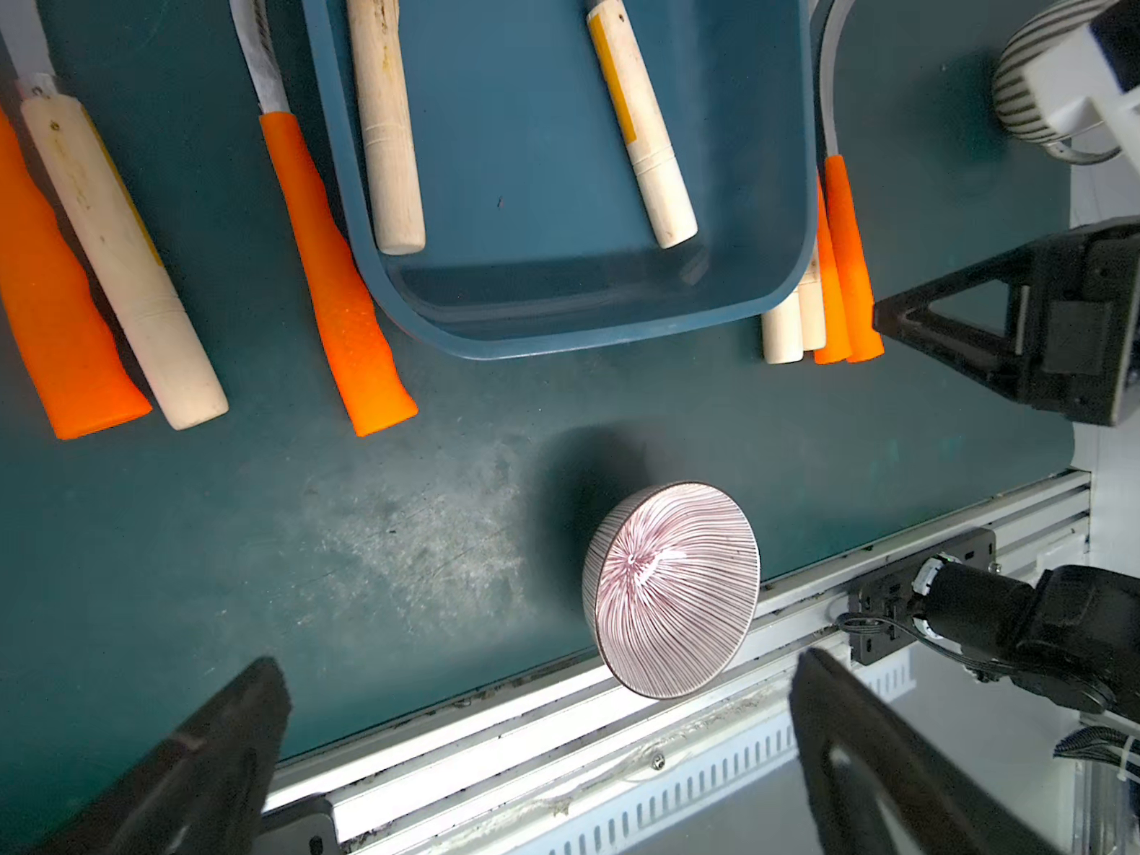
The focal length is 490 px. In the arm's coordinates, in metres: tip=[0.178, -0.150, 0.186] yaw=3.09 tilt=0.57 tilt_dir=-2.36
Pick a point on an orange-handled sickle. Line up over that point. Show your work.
Orange-handled sickle: pixel (376, 398)
Where the gripper would land: (390, 505)
Error right in the image: about -0.008 m
Error up in the image: about 0.054 m
Image right, in the arm's axes = (cos(yaw), sin(yaw)) = (cos(3.09), sin(3.09)) = (-0.999, 0.052)
Image up, in the arm's axes = (-sin(yaw), cos(yaw)) = (-0.052, -0.999)
Move = error right * image right + error up * image up = -0.008 * (-0.999, 0.052) + 0.054 * (-0.052, -0.999) = (0.005, -0.054) m
Goal = tip + move = (0.178, -0.150) + (0.005, -0.054) = (0.183, -0.204) m
Distance to move = sqrt(0.005^2 + (-0.054)^2) = 0.054 m
Lined up already (within 0.02 m)? 0.054 >= 0.02, so no
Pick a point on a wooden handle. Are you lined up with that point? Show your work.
Wooden handle: pixel (111, 232)
Where the gripper would land: (390, 505)
Error right in the image: about -0.107 m
Error up in the image: about 0.116 m
Image right, in the arm's axes = (cos(yaw), sin(yaw)) = (cos(3.09), sin(3.09)) = (-0.999, 0.052)
Image up, in the arm's axes = (-sin(yaw), cos(yaw)) = (-0.052, -0.999)
Move = error right * image right + error up * image up = -0.107 * (-0.999, 0.052) + 0.116 * (-0.052, -0.999) = (0.101, -0.121) m
Goal = tip + move = (0.178, -0.150) + (0.101, -0.121) = (0.279, -0.271) m
Distance to move = sqrt(0.101^2 + (-0.121)^2) = 0.158 m
Lined up (within 0.02 m)? 0.158 >= 0.02, so no
